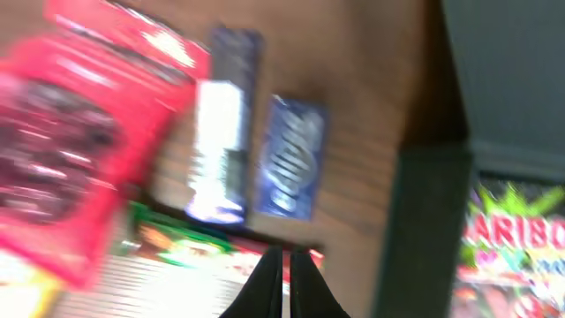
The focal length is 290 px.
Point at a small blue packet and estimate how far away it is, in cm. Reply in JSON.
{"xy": [291, 159], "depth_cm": 18.9}
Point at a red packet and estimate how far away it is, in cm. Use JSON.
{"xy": [79, 140], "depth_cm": 16.1}
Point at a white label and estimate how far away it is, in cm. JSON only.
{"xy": [224, 132], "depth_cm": 18.7}
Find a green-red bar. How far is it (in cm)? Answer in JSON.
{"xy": [177, 243], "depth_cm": 18.8}
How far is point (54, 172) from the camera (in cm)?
15.4
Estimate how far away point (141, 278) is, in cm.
20.6
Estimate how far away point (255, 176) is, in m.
0.210
